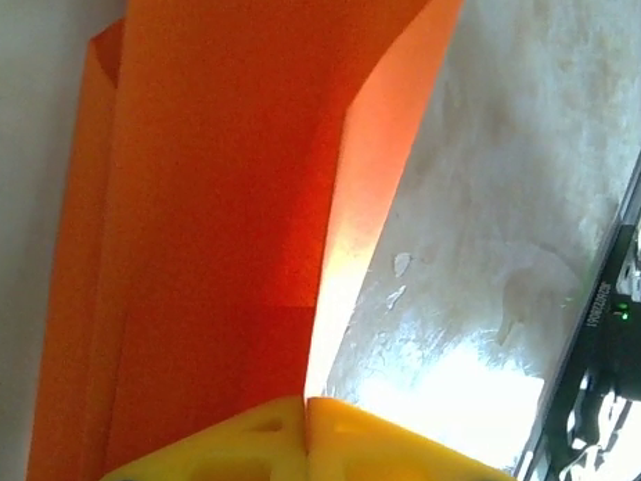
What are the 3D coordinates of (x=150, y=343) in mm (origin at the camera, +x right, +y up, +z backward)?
(-26, -15, -82)

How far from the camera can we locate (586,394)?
31.5cm

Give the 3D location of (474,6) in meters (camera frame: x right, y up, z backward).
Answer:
(0.053, 0.081, -0.188)

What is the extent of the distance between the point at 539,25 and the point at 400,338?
165 millimetres

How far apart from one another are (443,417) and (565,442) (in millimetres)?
146

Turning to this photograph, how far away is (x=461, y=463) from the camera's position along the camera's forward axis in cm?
7.0

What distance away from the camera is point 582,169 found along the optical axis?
0.313 meters

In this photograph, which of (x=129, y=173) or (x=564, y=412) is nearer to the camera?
(x=129, y=173)

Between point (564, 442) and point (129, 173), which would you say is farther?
point (564, 442)

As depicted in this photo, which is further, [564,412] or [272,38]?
[564,412]

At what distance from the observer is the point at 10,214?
75 millimetres

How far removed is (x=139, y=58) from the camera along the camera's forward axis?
0.076 m

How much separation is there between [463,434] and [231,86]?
169 mm

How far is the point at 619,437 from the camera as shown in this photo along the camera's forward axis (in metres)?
0.428

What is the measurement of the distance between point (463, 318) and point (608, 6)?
259 mm

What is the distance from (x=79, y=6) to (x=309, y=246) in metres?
0.051

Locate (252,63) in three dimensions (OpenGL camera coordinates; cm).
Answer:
(-1.0, 2.7, -8.3)

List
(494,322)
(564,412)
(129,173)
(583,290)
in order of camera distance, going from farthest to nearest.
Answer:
1. (583,290)
2. (564,412)
3. (494,322)
4. (129,173)

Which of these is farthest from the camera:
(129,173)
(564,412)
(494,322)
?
(564,412)

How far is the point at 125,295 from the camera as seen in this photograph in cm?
7.9

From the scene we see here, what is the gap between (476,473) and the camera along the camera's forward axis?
0.221ft

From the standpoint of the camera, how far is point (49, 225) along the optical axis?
0.260ft
